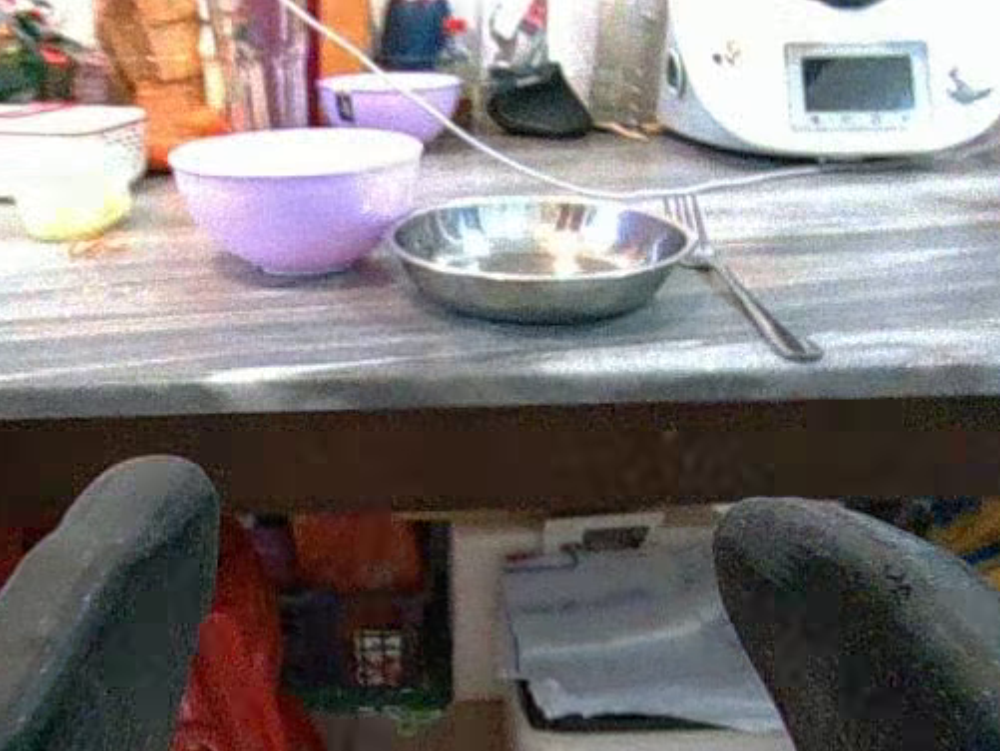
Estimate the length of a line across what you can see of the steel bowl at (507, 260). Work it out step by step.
Real size ≈ 12.8 cm
Edges: (402, 260), (681, 260)
Size in the image = 681 − 402 = 279 px
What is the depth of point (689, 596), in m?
0.877
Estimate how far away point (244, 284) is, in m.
0.441
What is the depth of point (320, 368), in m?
0.342
